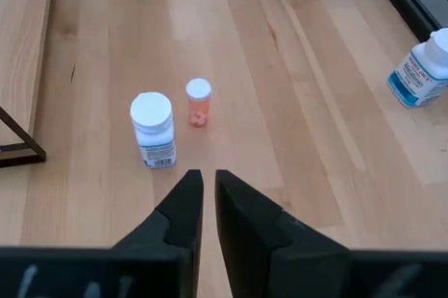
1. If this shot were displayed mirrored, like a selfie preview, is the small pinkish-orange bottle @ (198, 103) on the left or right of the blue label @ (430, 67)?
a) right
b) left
a
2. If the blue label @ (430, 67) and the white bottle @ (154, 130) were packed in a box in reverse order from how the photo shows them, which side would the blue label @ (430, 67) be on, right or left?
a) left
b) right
a
